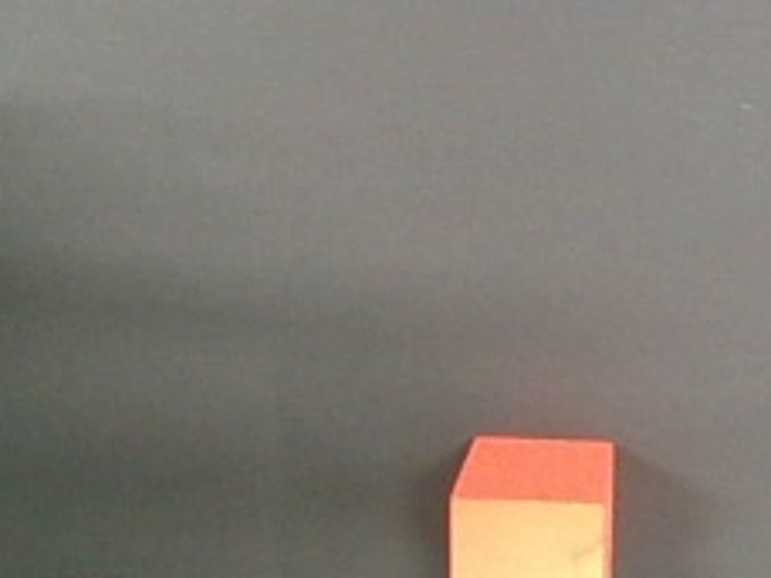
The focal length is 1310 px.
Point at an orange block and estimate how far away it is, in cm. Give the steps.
Position in the image: (532, 498)
Edges: (452, 538), (611, 546)
Size in the image = √((611 - 452)² + (546 - 538)²) = 159 px
True size ≈ 6.2 cm
Distance from the camera = focal length · true size / size in the image = 1310 · 6.2 / 159 = 51.1 cm
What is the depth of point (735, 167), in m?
0.533
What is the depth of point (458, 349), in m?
0.556
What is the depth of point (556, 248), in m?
0.545
